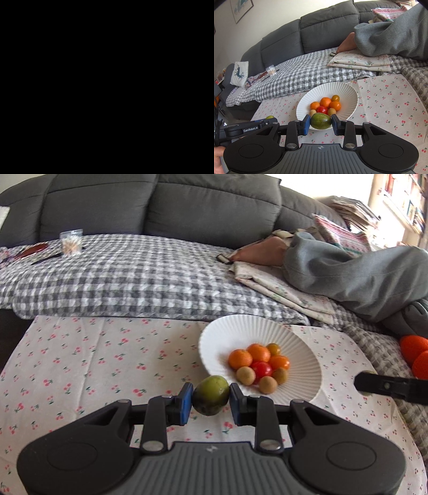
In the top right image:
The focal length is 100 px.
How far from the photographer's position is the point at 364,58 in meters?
0.456

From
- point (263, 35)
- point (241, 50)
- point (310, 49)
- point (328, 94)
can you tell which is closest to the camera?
point (328, 94)

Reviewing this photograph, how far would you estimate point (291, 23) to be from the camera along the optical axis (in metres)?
0.880

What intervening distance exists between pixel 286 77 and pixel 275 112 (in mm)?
223

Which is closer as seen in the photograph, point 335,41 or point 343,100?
point 343,100

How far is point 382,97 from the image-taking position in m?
0.298

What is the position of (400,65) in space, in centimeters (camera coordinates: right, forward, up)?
(36.6, 34.0, 12.5)

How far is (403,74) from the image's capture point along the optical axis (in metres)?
0.304

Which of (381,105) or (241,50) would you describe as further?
(241,50)

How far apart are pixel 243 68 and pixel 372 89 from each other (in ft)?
4.907

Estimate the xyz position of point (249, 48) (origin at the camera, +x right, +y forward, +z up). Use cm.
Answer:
(-118.1, 120.4, 72.2)

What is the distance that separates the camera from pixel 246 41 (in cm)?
114.3

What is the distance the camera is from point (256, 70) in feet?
3.656

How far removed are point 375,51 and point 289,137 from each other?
50.0 cm

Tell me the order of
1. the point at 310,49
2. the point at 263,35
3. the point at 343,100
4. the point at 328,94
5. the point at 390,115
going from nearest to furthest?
the point at 390,115
the point at 343,100
the point at 328,94
the point at 310,49
the point at 263,35

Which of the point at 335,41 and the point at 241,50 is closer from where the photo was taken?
the point at 335,41

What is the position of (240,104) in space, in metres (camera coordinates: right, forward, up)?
(-0.800, 0.738, -0.117)

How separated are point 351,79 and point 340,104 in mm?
148

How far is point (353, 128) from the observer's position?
7.9 centimetres

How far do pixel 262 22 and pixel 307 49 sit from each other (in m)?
0.924

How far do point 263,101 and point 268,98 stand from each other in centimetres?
5.1

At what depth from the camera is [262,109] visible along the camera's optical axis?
0.512 m

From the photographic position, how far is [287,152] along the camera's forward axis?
0.049 m
